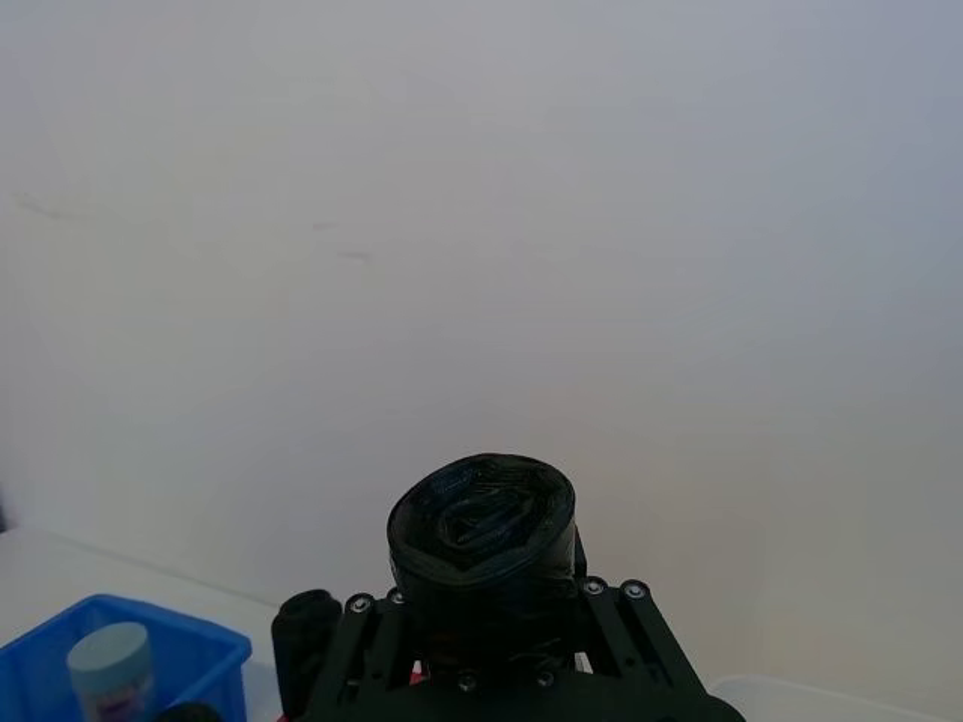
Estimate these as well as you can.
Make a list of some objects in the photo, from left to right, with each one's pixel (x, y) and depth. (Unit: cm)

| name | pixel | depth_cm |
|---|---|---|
| white plastic bottle | [110, 668] | 40.3 |
| blue plastic bin | [194, 659] | 46.0 |

